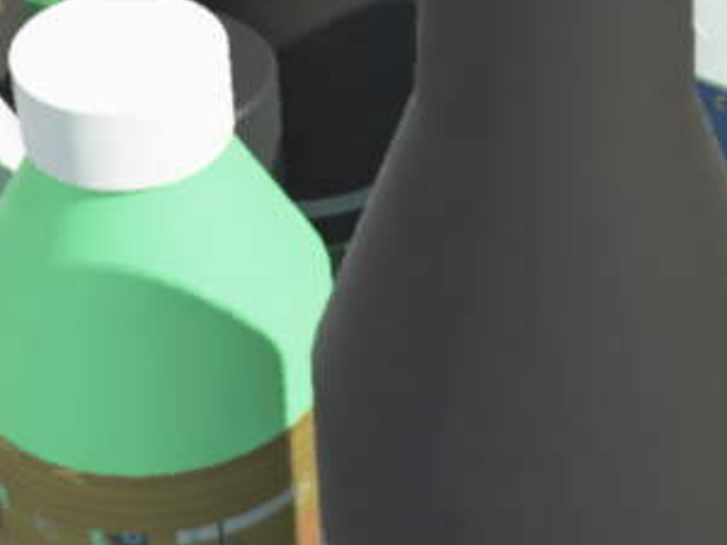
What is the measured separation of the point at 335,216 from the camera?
0.605 meters

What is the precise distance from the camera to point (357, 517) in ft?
1.214

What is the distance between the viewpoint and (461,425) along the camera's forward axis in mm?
352

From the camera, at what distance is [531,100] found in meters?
0.334

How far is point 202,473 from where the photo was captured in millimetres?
448

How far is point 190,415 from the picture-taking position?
0.440m
